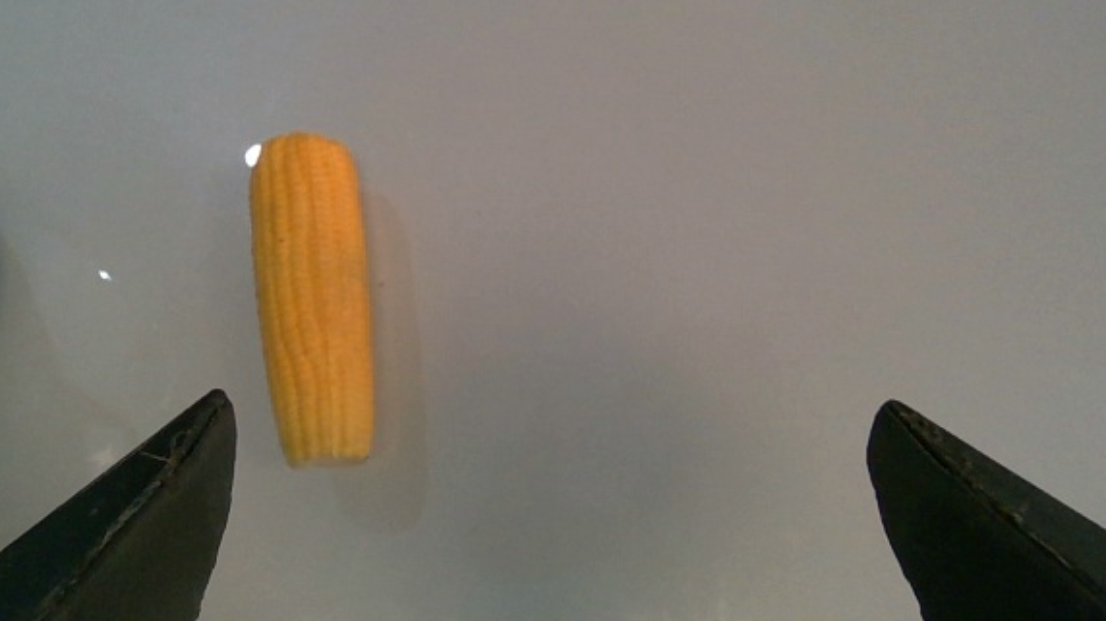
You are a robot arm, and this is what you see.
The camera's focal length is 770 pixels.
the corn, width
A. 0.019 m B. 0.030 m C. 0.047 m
C
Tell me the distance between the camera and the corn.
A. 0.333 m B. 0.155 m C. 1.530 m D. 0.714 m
A
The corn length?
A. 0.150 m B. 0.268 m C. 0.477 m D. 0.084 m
A
